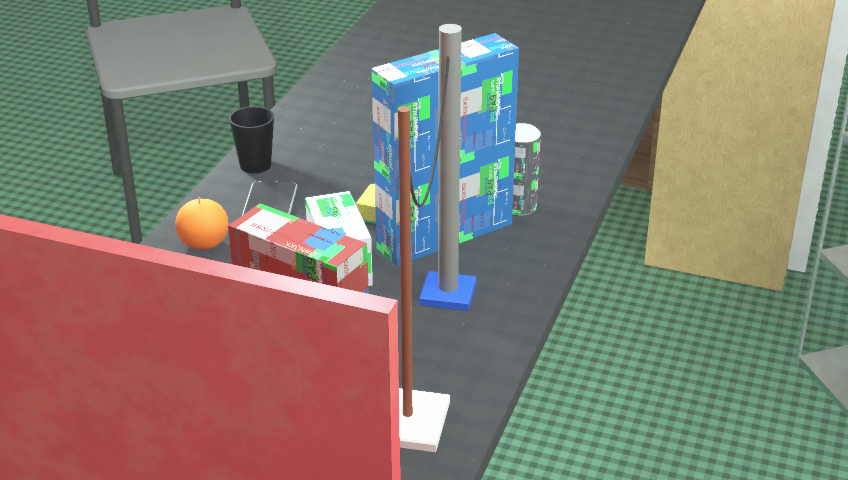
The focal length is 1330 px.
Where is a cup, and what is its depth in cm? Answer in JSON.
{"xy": [253, 137], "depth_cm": 205.7}
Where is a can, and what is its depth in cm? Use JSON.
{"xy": [526, 169], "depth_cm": 194.7}
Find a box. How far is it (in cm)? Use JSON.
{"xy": [477, 143], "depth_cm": 185.9}
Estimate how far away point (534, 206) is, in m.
1.995
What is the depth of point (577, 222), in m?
1.981
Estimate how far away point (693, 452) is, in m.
2.824
